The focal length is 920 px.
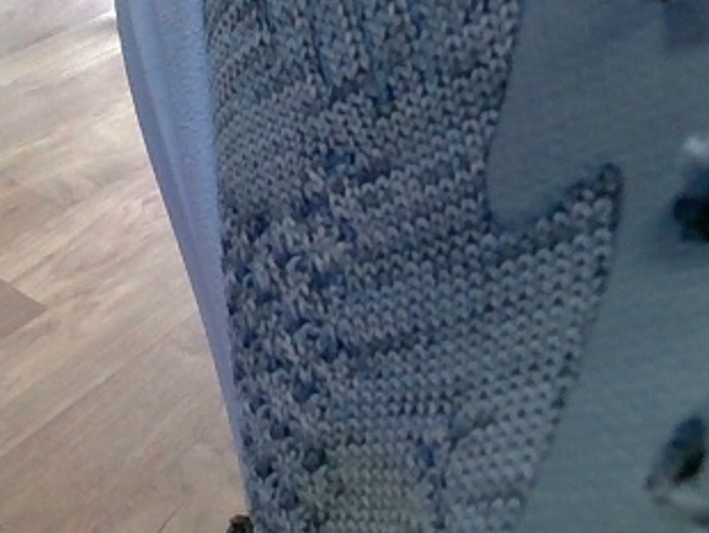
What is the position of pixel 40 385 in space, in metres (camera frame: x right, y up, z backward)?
(-0.266, -0.100, -0.741)

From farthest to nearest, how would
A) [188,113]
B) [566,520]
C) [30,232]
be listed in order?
[30,232] > [188,113] > [566,520]

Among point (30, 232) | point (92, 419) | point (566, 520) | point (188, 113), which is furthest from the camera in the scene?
point (30, 232)

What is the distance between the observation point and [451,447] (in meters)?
0.067

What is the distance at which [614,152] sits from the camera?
6.3cm

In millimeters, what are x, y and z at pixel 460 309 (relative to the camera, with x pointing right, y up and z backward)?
(7, -3, -67)

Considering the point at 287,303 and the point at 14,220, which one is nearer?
the point at 287,303

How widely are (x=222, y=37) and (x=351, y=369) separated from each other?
0.032 metres

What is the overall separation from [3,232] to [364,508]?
90.5 centimetres

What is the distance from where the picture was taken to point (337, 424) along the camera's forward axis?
0.240 feet

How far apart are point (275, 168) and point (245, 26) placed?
1.3 cm

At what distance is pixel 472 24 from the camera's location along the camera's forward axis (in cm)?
6.8

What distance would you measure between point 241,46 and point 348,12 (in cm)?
1.2

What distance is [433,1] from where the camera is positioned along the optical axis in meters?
0.069

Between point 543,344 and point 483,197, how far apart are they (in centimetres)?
1.1

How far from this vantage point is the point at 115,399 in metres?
0.739

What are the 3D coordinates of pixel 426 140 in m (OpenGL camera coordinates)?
(0.005, 0.009, -0.069)

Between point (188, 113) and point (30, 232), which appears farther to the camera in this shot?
point (30, 232)

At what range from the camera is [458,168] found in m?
0.068

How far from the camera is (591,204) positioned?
0.208 ft

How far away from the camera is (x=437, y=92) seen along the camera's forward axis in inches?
2.71

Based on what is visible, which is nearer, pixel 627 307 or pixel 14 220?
pixel 627 307
